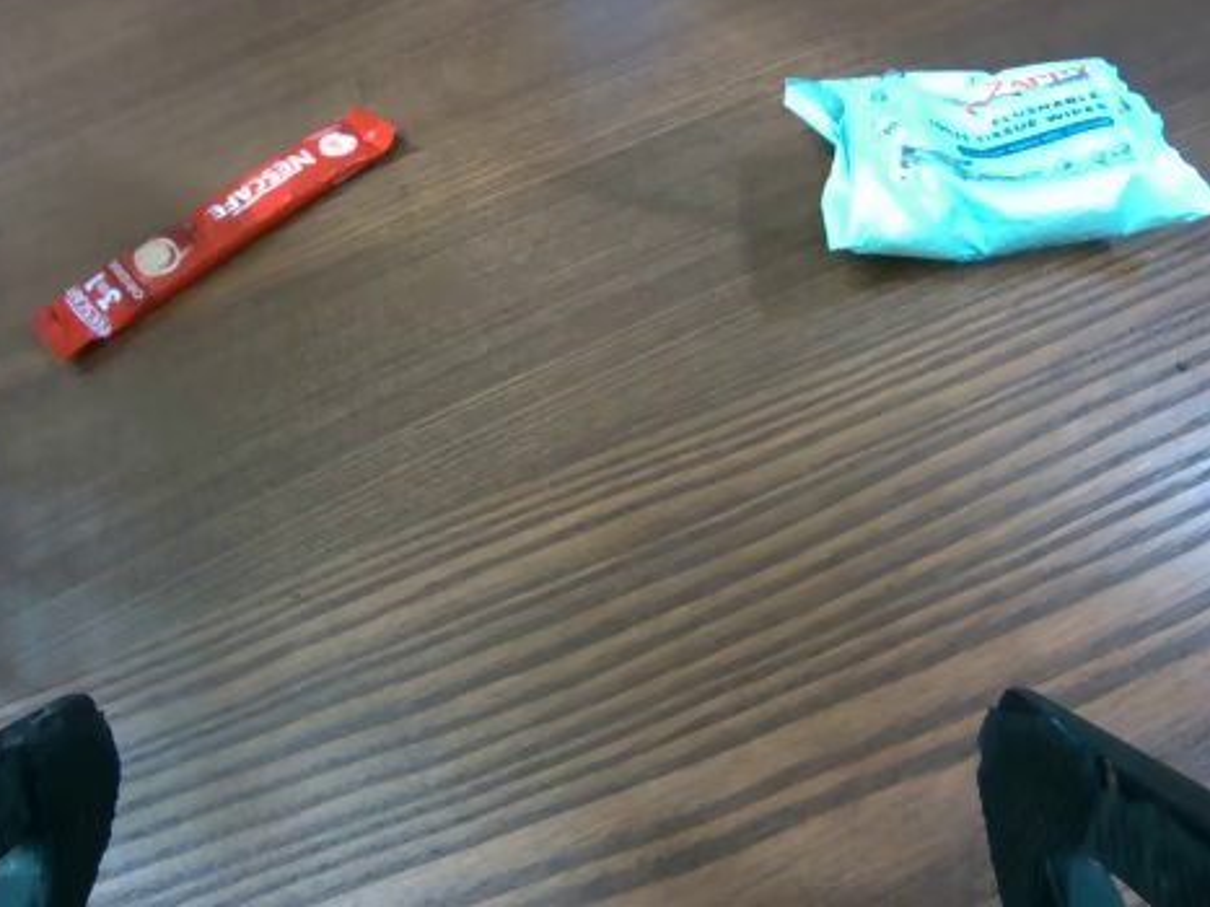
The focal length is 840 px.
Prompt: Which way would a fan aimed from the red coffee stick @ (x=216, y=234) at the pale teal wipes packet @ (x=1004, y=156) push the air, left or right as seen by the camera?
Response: Right

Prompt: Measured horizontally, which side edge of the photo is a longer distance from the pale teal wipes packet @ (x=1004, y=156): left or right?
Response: Left

